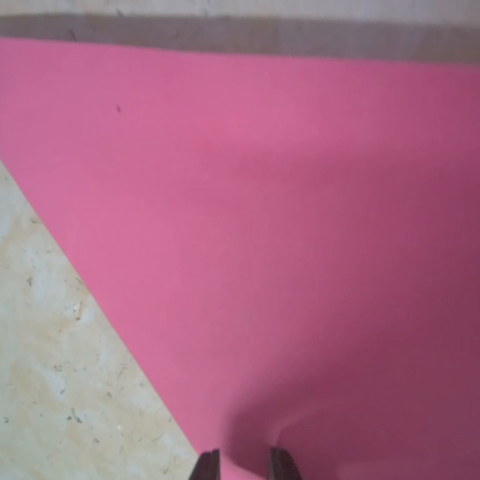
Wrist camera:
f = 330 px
[request] Relative to the gripper, how far over to the left or right is the pink sheet at pixel (332, 234)?
a: left by 0.020 meters
b: right by 0.020 meters
[reply] b: right by 0.020 meters
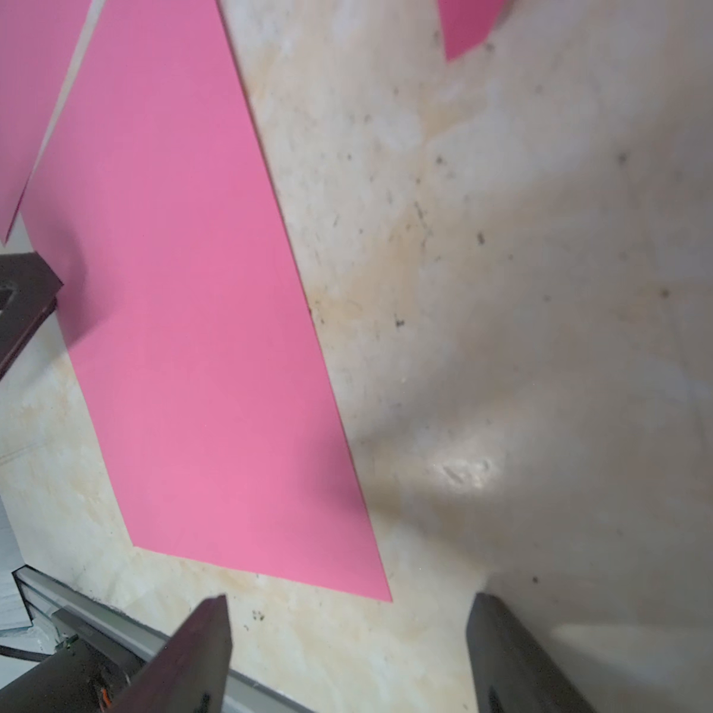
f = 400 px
[request] Relative to the gripper, how far over to the left or right is the pink paper at pixel (153, 218)?
a: right by 0.068 meters
b: left by 0.068 meters
[reply] b: left by 0.068 meters
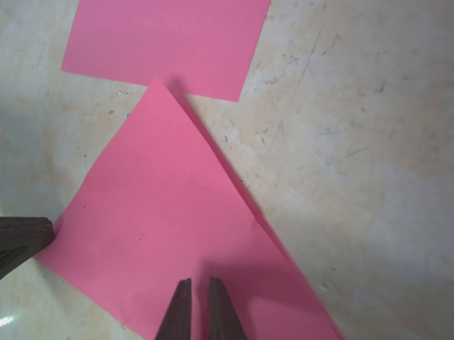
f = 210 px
[request] Relative to the gripper, how far over to the left or right is the pink paper at pixel (157, 222)?
a: left by 0.025 meters
b: right by 0.025 meters
[reply] a: left by 0.025 meters
